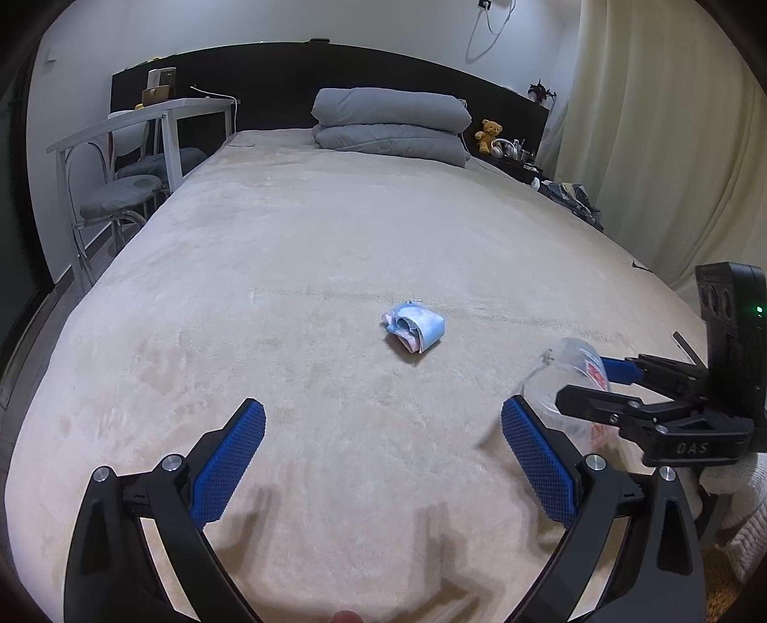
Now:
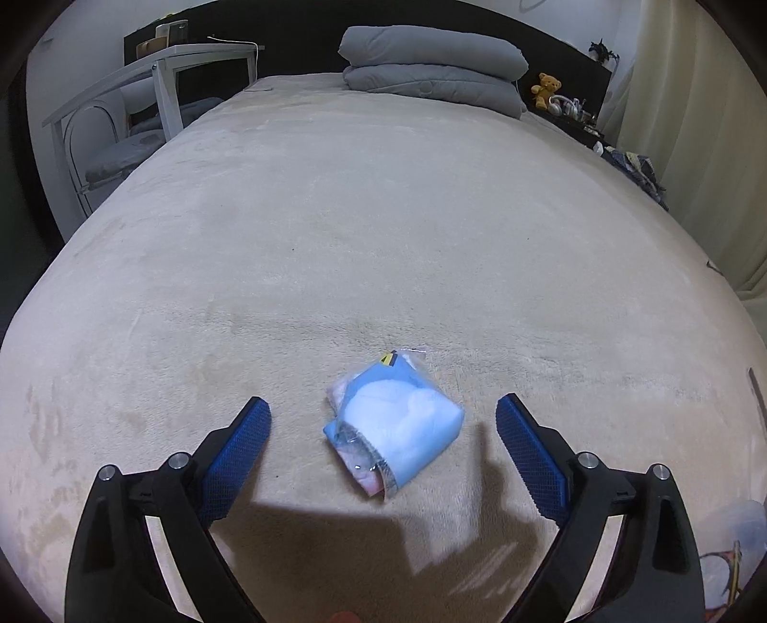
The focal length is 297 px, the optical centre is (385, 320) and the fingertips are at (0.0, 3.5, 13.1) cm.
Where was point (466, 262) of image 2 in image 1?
[433, 268]
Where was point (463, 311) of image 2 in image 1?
[436, 289]
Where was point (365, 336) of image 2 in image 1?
[392, 298]
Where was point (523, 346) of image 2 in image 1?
[468, 303]
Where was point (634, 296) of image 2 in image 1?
[545, 282]
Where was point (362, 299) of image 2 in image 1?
[385, 284]
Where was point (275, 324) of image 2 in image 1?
[347, 294]
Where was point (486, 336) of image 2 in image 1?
[449, 299]
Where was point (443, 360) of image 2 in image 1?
[430, 308]
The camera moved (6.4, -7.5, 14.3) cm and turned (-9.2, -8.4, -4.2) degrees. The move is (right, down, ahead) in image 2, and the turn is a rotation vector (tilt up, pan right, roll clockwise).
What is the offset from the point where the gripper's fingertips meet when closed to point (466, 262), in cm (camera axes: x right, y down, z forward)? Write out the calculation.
Same point in image 1: (433, 268)
Lens distortion: small
Without the rotation = (433, 268) rotated by (9.2, 8.4, 4.2) degrees = (488, 220)
Shift in y = 220 - 262 = -42 px
Pixels from centre = 220 - 320 = -100 px
Depth = (focal length · move down - pixels from centre · move ahead) / shift = (297 · (-7.5) - (-100) · 14.3) / (-42) = (-2227.5 - (-1430)) / (-42) = -797.5 / (-42) = 19.0 cm
Right of the camera ≈ 5.4 cm
Down from the camera ≈ -3.8 cm
Offset = (right, down, depth) - fingertips = (5.4, -3.8, 19.0) - (0.0, 3.5, 13.1) = (5.4, -7.3, 5.9) cm
Between the fingers? no
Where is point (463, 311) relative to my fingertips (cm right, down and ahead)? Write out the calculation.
Same point in image 1: (436, 289)
Lens distortion: small
Without the rotation = (436, 289) rotated by (9.2, 8.4, 4.2) degrees = (489, 243)
Shift in y = 243 - 311 = -68 px
Pixels from centre = 243 - 320 = -77 px
Depth = (focal length · move down - pixels from centre · move ahead) / shift = (297 · (-7.5) - (-77) · 14.3) / (-68) = (-2227.5 - (-1101.1)) / (-68) = -1126.4 / (-68) = 16.6 cm
Right of the camera = (x - centre x) · depth / focal length = (463 - 385) · 16.6 / 297 = 4.4 cm
Down from the camera = (y - centre y) · depth / focal length = (311 - 320) · 16.6 / 297 = -0.5 cm
Offset = (right, down, depth) - fingertips = (4.4, -0.5, 16.6) - (0.0, 3.5, 13.1) = (4.4, -4.0, 3.5) cm
Between the fingers? no
